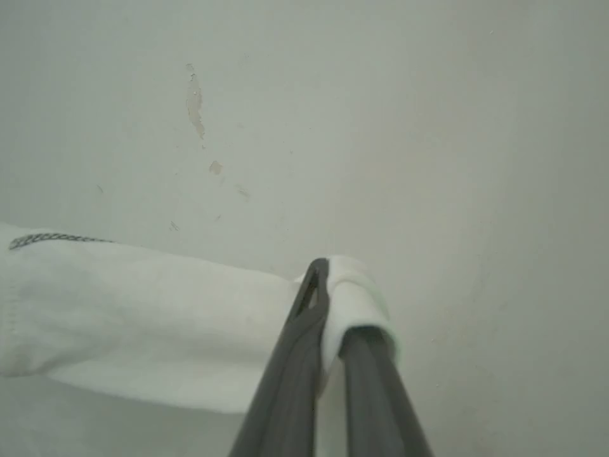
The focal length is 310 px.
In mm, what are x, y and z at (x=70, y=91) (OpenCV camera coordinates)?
(-312, -183, 433)

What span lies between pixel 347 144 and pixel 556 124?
21.9cm

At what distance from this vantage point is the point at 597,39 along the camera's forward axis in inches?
11.55

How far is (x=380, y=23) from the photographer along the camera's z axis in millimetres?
346

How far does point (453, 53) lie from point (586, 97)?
14.6 centimetres

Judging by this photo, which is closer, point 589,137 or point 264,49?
point 589,137

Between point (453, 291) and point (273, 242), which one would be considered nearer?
point (453, 291)

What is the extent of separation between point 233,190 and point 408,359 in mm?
288

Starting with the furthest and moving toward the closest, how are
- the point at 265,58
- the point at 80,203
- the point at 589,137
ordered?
the point at 80,203 > the point at 265,58 > the point at 589,137

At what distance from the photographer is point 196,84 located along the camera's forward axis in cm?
38.9

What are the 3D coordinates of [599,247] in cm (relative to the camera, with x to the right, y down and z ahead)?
(30.3, 2.0, 28.8)

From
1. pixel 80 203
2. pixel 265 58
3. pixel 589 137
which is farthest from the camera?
pixel 80 203

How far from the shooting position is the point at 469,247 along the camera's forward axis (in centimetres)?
32.2

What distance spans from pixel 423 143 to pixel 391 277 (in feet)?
0.499

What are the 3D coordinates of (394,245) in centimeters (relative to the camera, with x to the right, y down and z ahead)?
(10.0, 2.0, 34.2)

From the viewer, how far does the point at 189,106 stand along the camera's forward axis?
39.2 centimetres

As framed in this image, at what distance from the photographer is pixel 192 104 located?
391mm

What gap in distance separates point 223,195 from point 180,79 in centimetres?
15.4

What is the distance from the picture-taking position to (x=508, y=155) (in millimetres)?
304

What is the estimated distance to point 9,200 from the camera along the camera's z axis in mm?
477

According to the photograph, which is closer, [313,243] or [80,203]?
[313,243]

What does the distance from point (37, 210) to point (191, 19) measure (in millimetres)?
343

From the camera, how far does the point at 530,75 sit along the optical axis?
12.13 inches
